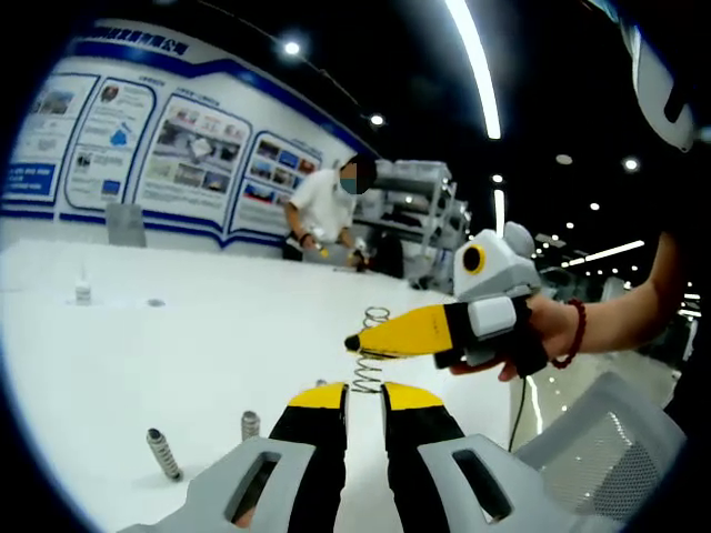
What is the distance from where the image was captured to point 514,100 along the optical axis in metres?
1.670

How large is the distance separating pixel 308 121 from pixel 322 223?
164.0 cm

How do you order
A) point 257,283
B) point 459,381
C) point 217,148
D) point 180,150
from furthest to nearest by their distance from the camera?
1. point 217,148
2. point 180,150
3. point 257,283
4. point 459,381

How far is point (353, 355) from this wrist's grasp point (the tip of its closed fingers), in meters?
0.316

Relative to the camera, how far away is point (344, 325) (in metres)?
0.559

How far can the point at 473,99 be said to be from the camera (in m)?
1.992

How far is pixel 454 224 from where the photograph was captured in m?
3.563

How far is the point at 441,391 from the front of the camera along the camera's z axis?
344mm

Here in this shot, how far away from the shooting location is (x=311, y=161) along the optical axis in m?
2.576

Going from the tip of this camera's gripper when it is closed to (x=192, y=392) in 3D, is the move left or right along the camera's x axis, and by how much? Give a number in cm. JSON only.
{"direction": "left", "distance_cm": 19.3}

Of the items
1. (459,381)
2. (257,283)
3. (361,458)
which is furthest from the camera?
(257,283)

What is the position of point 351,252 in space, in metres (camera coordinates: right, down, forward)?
(-0.066, -0.145, 1.739)

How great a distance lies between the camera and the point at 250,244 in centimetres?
229.5

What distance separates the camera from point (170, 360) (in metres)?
0.220

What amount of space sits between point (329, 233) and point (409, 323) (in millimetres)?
1565

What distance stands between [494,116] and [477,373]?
228.8cm

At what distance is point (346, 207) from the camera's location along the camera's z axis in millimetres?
1686

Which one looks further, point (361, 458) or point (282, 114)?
point (282, 114)

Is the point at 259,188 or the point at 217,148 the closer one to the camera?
the point at 217,148

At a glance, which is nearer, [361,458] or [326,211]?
[361,458]

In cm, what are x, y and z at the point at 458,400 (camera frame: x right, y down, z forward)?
(16.0, 20.9, 32.2)

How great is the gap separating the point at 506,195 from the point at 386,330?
5.187 meters

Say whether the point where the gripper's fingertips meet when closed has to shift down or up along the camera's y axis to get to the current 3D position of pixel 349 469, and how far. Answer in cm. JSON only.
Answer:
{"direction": "down", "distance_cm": 12.7}

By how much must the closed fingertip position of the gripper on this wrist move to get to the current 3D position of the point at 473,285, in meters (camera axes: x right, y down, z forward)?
(0.099, -0.046, 0.081)

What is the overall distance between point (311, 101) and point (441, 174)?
5.749 ft

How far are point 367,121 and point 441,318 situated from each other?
379.1cm

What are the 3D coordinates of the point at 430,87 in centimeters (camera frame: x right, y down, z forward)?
(82.9, -219.4, 207.1)
